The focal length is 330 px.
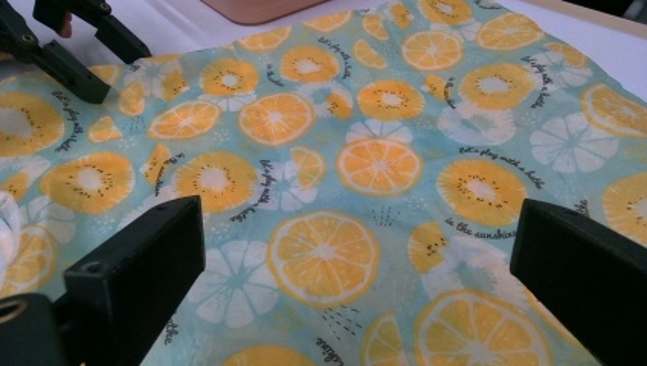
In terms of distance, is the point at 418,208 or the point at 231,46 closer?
the point at 418,208

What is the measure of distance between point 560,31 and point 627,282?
0.352 meters

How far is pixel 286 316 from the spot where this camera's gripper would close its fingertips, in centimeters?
6.8

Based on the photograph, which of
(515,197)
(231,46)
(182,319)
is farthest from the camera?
(231,46)

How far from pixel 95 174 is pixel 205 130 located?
70mm

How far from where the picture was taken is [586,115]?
215 millimetres

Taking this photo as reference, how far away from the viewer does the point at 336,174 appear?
194 mm

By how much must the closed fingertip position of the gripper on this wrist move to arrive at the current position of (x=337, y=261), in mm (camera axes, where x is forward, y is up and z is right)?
(49, -32, -2)

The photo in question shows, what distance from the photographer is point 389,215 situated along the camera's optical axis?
17.6cm

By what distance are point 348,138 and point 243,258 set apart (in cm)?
10.0

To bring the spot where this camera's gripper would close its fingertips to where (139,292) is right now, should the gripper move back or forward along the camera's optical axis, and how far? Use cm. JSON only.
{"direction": "back", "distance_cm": 4.6}

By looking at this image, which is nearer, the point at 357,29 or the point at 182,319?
the point at 182,319

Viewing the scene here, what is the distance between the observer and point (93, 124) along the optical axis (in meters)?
0.227

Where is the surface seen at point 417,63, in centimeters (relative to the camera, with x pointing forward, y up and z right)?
(25.7, 9.3, 7.3)

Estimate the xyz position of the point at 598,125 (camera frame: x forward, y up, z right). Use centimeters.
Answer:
(21.0, 3.6, 17.6)

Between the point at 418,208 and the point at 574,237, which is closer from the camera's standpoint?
the point at 574,237

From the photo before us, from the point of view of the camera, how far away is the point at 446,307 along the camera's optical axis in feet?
0.478

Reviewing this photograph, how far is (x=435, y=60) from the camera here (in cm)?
25.6

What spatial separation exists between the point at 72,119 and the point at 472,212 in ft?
0.860

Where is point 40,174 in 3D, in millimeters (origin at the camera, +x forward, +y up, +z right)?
(197, 5, -169)

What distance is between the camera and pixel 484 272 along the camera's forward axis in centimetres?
15.5

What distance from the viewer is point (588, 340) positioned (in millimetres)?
73

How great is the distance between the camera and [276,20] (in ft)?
1.062

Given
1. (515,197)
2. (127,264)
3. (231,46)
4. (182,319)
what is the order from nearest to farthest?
(127,264) < (182,319) < (515,197) < (231,46)

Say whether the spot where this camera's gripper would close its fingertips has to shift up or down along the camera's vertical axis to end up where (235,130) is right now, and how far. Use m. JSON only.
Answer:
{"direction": "up", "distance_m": 0.041}

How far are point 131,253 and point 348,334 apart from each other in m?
0.104

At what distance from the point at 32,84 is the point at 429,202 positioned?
0.276 meters
